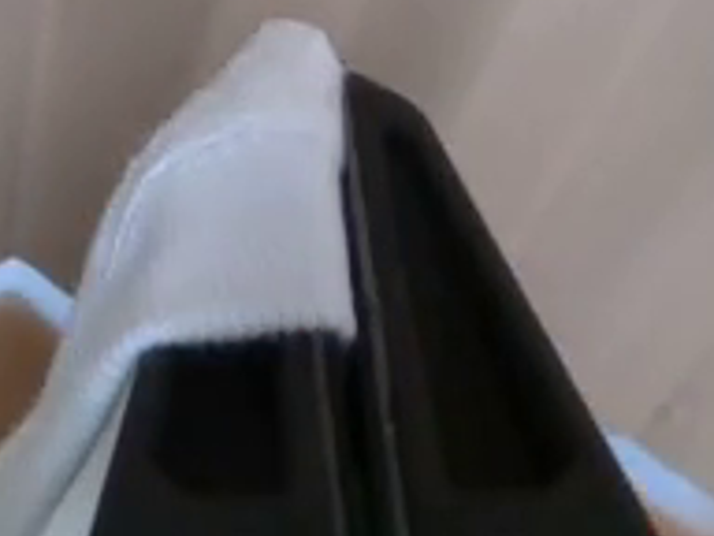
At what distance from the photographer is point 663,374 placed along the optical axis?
1079mm

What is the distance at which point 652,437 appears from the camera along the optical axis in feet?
3.80

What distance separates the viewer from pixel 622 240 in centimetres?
93.8

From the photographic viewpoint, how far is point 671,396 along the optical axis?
1107 millimetres

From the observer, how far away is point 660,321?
1018 mm

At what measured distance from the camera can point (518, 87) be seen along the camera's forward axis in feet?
2.65

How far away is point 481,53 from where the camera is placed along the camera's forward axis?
2.586 ft

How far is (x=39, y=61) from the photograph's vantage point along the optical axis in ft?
2.88
